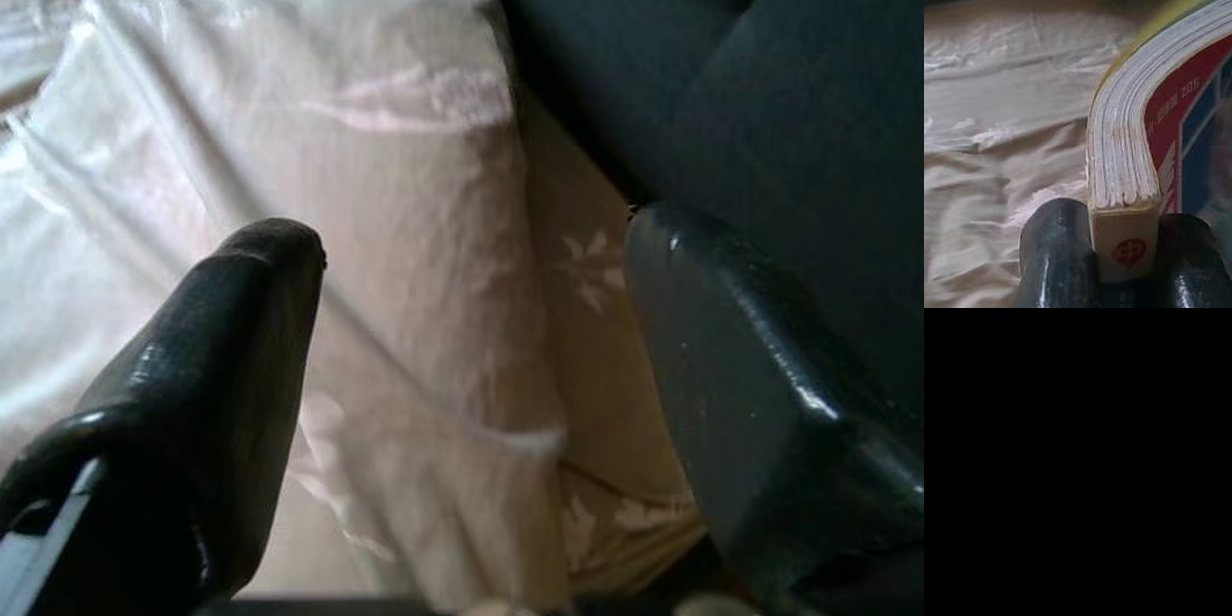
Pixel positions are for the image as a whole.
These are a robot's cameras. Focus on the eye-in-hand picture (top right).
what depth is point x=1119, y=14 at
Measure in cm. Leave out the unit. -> 82.3
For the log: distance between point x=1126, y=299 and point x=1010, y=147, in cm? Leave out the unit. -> 52.1
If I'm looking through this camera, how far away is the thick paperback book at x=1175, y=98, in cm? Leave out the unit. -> 10.1
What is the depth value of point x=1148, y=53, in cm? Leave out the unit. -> 10.5
